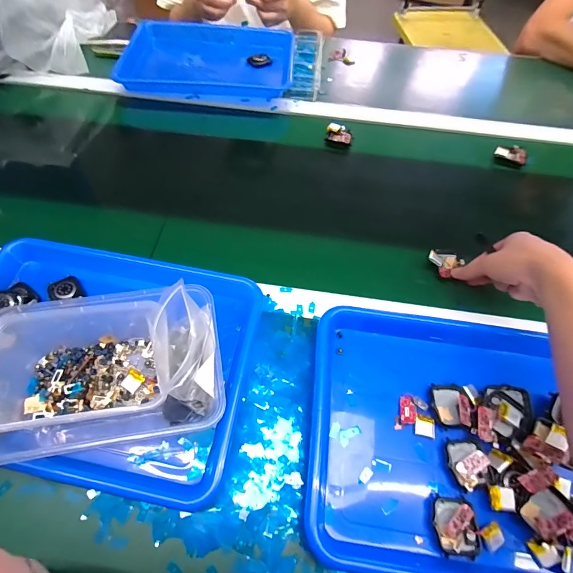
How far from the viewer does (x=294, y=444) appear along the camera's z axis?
0.330 m

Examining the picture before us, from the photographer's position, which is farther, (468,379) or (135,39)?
(135,39)

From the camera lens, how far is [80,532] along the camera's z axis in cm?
26.9

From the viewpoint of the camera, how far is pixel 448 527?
291 millimetres

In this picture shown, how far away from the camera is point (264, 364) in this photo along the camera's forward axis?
373mm

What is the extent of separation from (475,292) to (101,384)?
46.8 centimetres

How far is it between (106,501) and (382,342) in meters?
0.332

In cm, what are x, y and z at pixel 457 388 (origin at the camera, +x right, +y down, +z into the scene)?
(18.0, 11.3, 37.1)

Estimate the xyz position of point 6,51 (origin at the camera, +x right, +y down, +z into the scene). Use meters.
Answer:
(-0.503, -0.415, 0.606)

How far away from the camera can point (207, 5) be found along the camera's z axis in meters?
0.750

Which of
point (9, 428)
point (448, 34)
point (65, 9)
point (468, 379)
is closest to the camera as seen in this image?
point (9, 428)

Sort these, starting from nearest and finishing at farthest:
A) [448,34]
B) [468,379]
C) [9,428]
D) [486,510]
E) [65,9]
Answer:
[9,428] → [486,510] → [468,379] → [65,9] → [448,34]

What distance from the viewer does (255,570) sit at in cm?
26.9

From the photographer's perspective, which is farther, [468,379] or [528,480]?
[468,379]

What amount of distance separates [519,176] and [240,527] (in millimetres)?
1068

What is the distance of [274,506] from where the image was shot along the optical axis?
11.72 inches

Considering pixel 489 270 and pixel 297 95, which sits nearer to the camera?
pixel 489 270

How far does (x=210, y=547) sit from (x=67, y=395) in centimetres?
19.9

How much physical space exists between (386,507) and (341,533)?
4.9cm

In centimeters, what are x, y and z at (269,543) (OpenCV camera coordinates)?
(-1.6, 23.3, 28.1)

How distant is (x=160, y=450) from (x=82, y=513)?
0.086m

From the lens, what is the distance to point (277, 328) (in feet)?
1.325

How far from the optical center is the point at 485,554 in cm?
29.0
